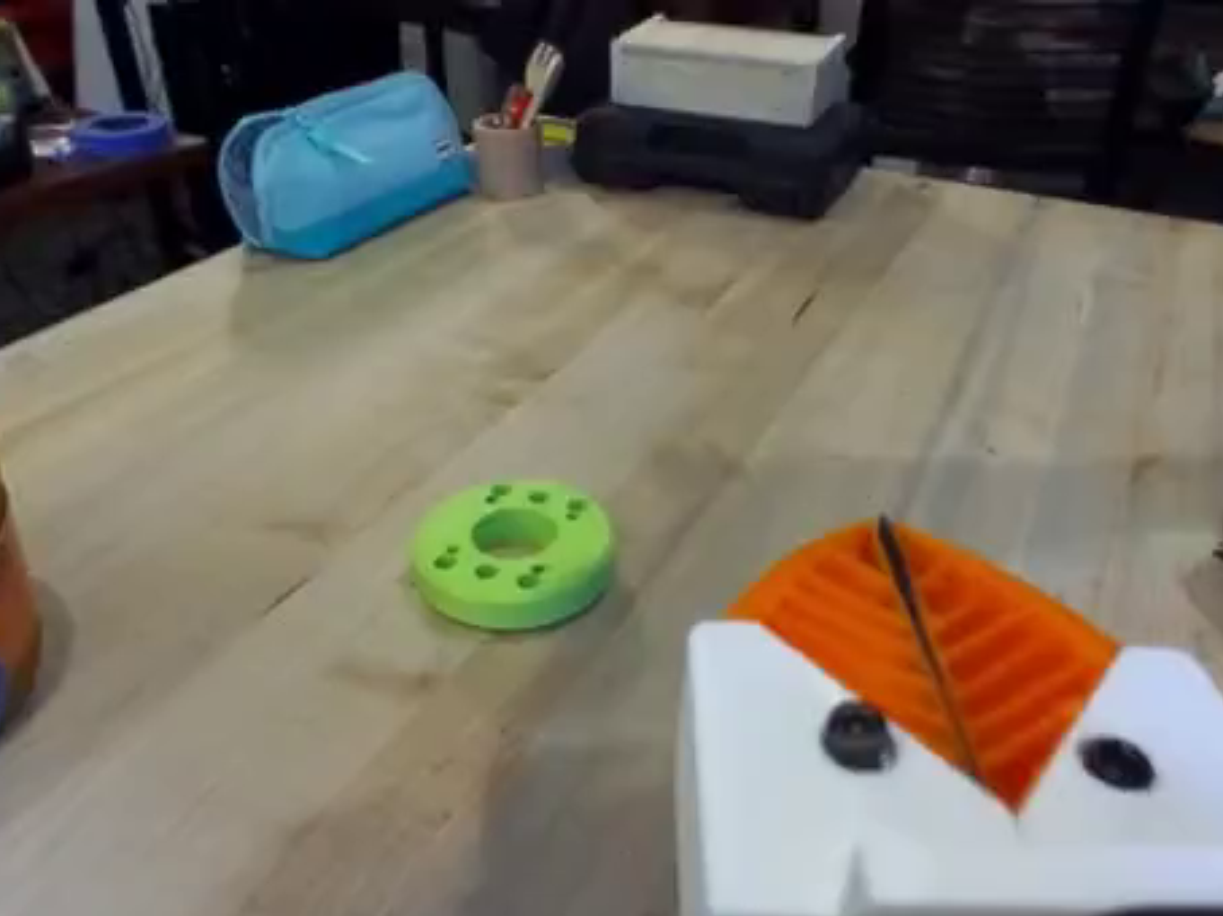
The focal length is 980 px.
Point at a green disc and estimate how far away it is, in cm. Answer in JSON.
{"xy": [510, 542], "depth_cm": 44.6}
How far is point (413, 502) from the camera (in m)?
0.48
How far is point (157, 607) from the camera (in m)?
0.41
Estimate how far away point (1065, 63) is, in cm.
152.6
